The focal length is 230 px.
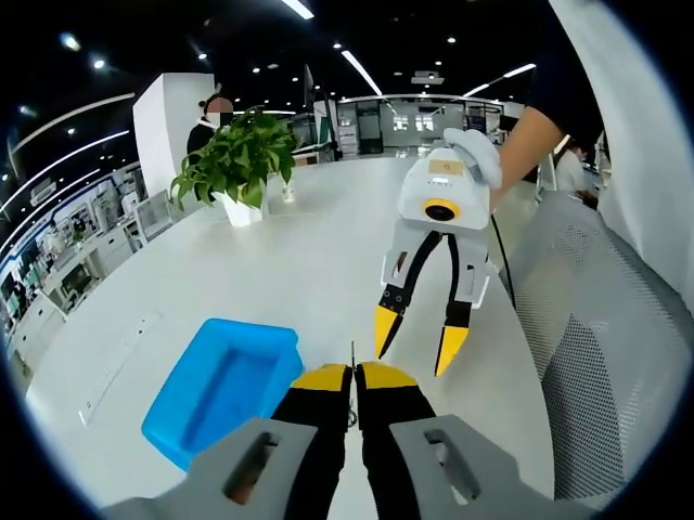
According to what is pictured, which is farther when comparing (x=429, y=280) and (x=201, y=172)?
(x=201, y=172)

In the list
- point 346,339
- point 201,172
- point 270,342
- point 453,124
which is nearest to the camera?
point 270,342

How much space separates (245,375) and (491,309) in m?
0.31

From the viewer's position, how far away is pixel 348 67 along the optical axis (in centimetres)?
355.2

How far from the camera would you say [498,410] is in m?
0.14

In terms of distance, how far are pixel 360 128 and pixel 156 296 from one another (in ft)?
20.29

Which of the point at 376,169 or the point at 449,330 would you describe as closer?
the point at 449,330

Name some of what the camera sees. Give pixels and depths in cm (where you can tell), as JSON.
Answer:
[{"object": "tweezers", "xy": [351, 379]}, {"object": "container", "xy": [223, 381], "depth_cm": 20.3}]

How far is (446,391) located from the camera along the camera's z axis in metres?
0.18

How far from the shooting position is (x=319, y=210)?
64.8 centimetres

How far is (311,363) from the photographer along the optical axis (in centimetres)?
22.7

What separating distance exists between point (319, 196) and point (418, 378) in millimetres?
709

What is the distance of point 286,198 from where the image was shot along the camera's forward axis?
30.31 inches

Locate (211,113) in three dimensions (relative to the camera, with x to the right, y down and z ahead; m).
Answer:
(-0.912, -0.969, 1.056)

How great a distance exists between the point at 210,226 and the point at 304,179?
614mm

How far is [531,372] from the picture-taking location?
16.5cm

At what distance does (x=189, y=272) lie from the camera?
1.416 ft

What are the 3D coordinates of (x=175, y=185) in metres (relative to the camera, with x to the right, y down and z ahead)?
(-0.492, -0.211, 0.474)
